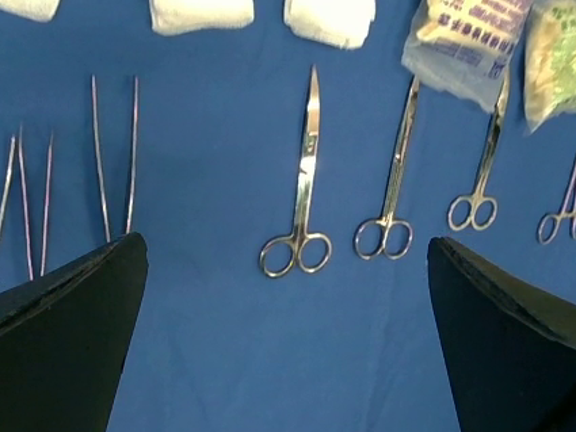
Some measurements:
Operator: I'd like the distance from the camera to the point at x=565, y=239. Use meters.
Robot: 0.493 meters
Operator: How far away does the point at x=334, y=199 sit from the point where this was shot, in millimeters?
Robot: 350 millimeters
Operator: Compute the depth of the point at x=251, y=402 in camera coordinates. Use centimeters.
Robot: 37.1 centimeters
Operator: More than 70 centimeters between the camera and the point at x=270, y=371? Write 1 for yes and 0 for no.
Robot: 0
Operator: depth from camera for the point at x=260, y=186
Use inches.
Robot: 12.6 inches
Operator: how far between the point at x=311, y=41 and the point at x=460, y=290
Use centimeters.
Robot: 22.0 centimeters
